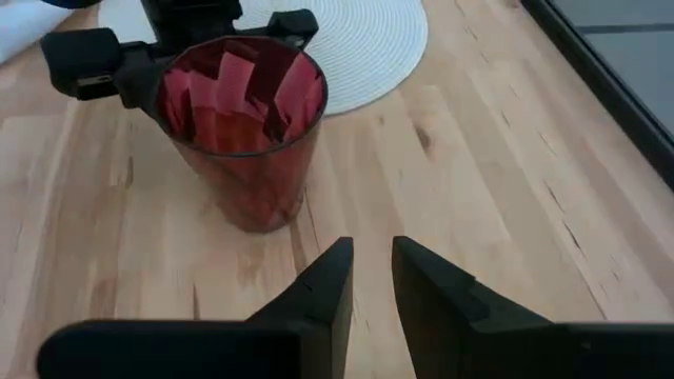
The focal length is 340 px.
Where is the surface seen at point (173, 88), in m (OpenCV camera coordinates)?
(-0.096, -0.060, 0.196)

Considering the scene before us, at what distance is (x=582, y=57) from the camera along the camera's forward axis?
399mm

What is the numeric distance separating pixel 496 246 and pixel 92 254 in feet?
0.988

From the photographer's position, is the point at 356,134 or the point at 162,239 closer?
the point at 162,239

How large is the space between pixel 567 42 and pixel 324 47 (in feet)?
0.986

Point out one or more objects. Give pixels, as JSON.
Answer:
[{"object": "cup", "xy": [244, 127]}]

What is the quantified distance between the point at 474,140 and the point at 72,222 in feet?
1.128

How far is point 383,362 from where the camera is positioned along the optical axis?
0.725 feet

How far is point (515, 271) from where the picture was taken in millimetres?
265

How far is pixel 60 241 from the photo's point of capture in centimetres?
24.0

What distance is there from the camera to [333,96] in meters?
0.340

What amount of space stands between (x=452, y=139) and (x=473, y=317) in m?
0.292

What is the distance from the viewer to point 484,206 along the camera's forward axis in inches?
11.53

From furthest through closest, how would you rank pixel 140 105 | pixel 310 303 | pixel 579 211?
1. pixel 579 211
2. pixel 140 105
3. pixel 310 303

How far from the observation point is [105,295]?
0.736 feet

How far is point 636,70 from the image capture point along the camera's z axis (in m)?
1.883

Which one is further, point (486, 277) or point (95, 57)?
point (486, 277)

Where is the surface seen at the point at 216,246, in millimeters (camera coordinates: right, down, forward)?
(-90, 40, 249)
